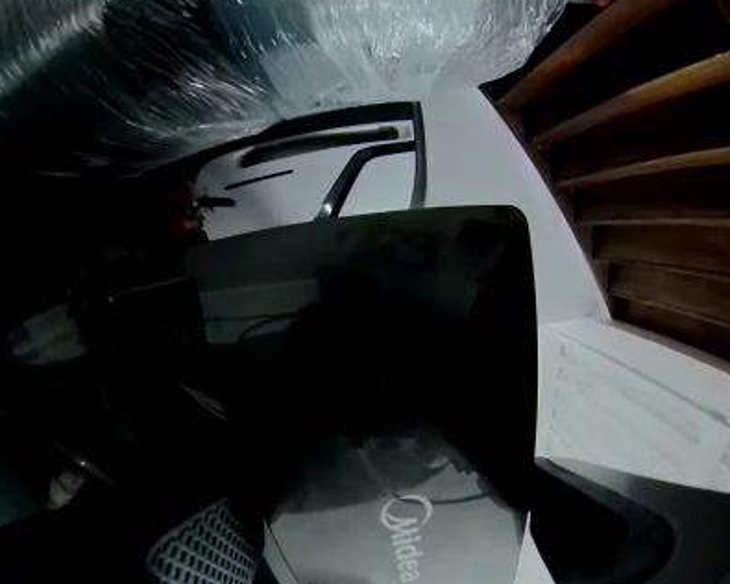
What's the depth to the spot at column 398, row 119, in centimetres?

89.2

Are the camera and the spot at column 583, row 292 less than 100 cm apart? True or false?

False

What depth would a depth sensor at the camera report for the spot at column 607, row 187, in centimetres?

111.2

In terms of distance to the camera, which is greater: the spot at column 649, row 233 or the spot at column 570, row 292?

spot at column 570, row 292

Estimate the distance between the camera and the spot at column 599, row 292. In centimetres, please.

152.3

